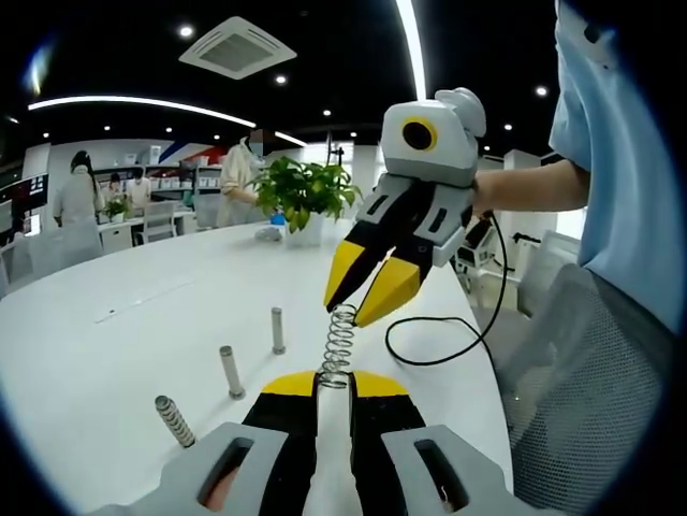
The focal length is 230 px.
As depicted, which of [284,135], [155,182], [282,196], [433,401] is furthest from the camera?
[284,135]

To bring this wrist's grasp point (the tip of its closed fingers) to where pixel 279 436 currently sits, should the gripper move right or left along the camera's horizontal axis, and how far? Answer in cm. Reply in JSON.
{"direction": "left", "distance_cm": 2.1}

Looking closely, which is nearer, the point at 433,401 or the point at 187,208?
the point at 433,401

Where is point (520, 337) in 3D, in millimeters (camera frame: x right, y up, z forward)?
(792, -297, 715)

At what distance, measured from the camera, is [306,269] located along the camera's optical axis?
1.882 ft

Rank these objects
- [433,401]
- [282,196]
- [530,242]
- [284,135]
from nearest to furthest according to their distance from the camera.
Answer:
[433,401] < [282,196] < [530,242] < [284,135]

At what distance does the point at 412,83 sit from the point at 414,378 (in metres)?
3.923

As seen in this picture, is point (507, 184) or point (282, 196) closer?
point (507, 184)

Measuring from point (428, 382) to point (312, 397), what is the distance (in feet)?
0.625

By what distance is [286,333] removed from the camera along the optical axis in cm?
29.5

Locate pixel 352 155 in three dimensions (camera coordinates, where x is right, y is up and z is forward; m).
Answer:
(0.399, 3.024, 5.537)

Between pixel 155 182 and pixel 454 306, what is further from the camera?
pixel 155 182

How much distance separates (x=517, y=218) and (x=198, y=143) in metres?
7.502

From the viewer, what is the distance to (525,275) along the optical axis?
3.006 ft

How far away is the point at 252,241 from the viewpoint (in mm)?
873

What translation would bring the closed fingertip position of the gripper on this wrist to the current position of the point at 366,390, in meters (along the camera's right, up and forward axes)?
(0.009, 0.007, -0.030)

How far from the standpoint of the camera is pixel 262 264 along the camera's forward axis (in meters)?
0.580

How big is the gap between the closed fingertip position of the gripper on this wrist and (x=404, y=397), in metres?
0.045

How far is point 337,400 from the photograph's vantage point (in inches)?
7.52

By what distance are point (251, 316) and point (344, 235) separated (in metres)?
0.831

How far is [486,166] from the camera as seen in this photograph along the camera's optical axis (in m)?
4.050

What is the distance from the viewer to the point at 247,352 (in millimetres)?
246

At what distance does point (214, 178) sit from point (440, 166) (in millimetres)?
6106

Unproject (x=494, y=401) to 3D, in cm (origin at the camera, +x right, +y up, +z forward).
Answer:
(17.0, -14.4, 17.0)

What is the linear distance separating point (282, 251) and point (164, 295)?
17.21 inches

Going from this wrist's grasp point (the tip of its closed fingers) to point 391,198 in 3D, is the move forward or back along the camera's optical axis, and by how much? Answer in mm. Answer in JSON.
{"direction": "forward", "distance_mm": 55}

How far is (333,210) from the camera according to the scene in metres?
0.804
